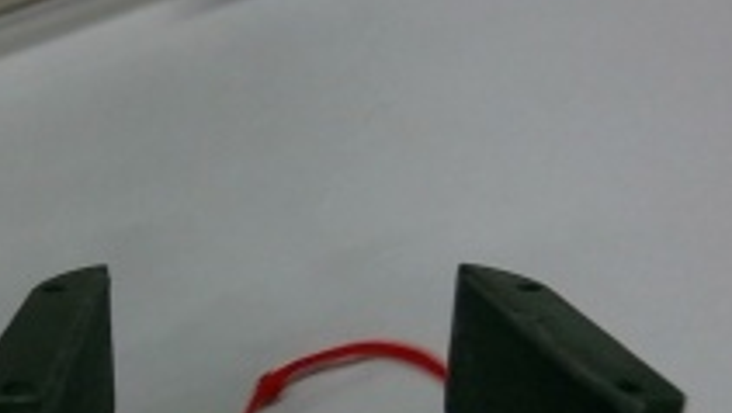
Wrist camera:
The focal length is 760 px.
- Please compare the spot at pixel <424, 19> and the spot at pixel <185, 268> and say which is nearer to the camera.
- the spot at pixel <185, 268>
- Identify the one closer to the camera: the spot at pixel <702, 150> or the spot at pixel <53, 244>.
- the spot at pixel <53, 244>
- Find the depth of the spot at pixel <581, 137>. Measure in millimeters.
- about 171 mm
